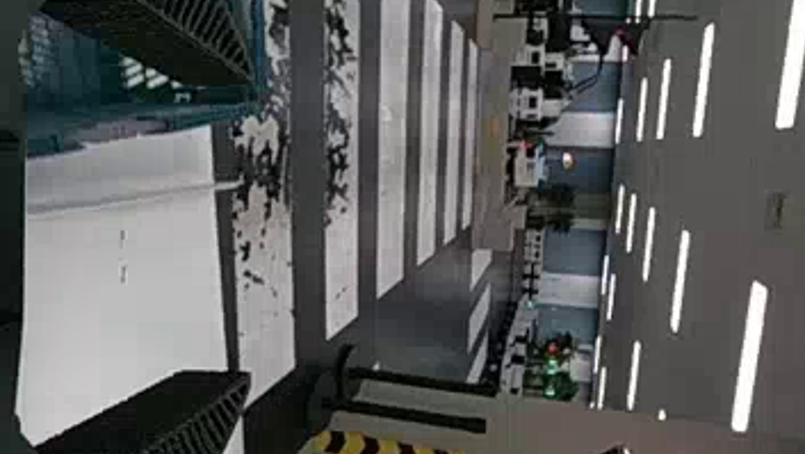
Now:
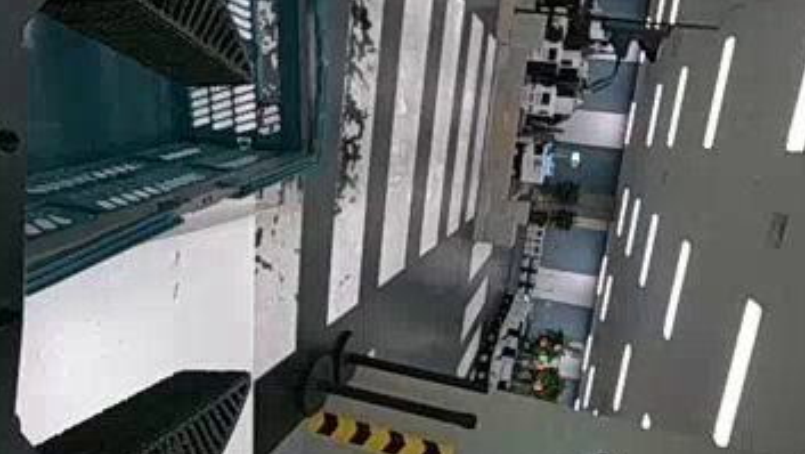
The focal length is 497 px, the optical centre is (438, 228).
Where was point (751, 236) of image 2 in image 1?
[749, 217]
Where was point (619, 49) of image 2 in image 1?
[601, 45]
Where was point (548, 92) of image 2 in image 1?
[535, 95]
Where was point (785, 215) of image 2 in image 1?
[783, 193]
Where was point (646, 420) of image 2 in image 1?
[662, 414]
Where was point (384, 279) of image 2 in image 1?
[382, 290]
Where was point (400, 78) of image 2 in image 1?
[382, 85]
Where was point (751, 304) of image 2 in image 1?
[756, 286]
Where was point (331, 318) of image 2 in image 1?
[331, 332]
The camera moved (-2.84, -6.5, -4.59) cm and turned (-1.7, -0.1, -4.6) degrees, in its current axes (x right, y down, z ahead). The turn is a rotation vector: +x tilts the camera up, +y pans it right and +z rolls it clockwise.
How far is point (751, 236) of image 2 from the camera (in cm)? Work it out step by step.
Same point in image 1: (749, 217)
Lens distortion: small
Corrected for the turn = (749, 217) rotated by (1.7, 0.1, 4.6) degrees = (751, 227)
Parallax in y = 227 − 236 = -9 px, too small to triangulate
Depth ≈ 411.5 cm
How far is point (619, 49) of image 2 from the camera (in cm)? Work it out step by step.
Same point in image 1: (601, 45)
Lens distortion: small
Corrected for the turn = (601, 45) rotated by (1.7, 0.1, 4.6) degrees = (619, 42)
Parallax in y = 42 − 49 = -7 px, too small to triangulate
Depth ≈ 598.4 cm
